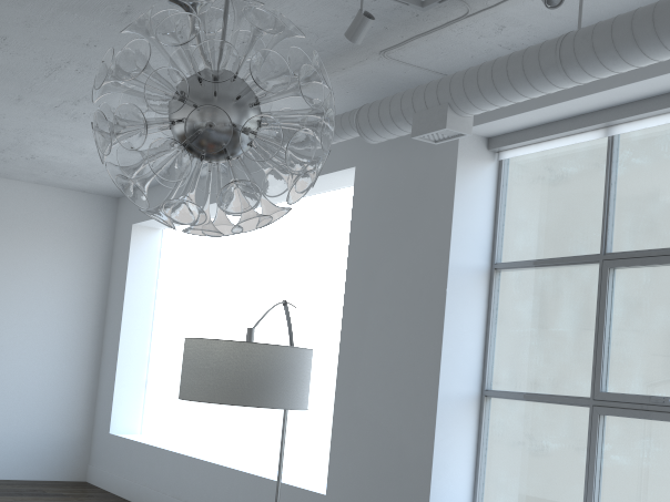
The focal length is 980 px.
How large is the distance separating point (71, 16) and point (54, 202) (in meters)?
5.82

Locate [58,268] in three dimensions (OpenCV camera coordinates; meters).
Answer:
(-3.07, 0.20, 10.97)

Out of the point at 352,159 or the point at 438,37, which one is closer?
the point at 438,37

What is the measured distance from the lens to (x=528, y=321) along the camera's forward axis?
14655 millimetres

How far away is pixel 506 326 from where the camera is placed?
14272 mm

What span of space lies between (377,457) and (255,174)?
120 inches

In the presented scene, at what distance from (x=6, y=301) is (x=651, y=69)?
7.94 m

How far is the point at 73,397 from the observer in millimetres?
10956

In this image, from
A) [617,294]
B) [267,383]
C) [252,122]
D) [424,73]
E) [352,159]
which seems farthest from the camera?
[617,294]

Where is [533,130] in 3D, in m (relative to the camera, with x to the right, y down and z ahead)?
(1.15, -0.70, 5.70)

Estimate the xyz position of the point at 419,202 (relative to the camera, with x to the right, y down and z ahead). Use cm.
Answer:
(53, -30, 618)

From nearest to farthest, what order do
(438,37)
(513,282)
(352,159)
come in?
1. (438,37)
2. (352,159)
3. (513,282)

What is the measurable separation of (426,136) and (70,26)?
214 centimetres

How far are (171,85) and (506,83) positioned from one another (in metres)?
2.73

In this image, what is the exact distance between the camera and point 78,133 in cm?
829

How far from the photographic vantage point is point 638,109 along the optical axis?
5.03 meters

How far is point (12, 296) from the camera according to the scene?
10.7 meters

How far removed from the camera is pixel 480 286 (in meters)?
5.94

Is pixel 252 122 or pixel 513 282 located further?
pixel 513 282

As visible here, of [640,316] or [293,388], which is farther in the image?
[640,316]

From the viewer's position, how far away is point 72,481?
10.9 metres

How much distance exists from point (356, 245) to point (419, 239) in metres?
0.74

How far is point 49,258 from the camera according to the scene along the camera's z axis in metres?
10.9
